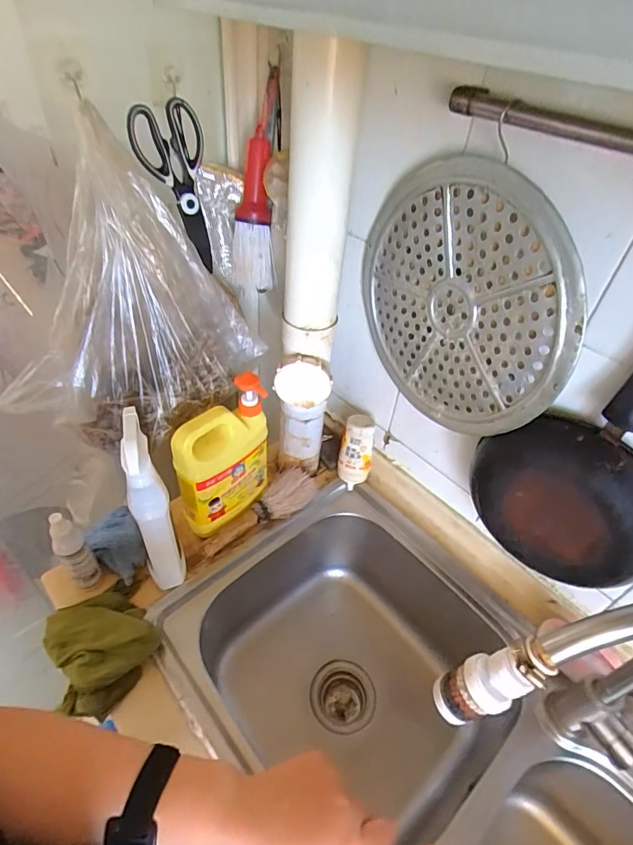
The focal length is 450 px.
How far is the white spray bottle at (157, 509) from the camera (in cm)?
60.2
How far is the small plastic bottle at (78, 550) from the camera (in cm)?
60.6
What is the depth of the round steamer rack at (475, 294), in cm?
56.6
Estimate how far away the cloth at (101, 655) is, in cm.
58.3
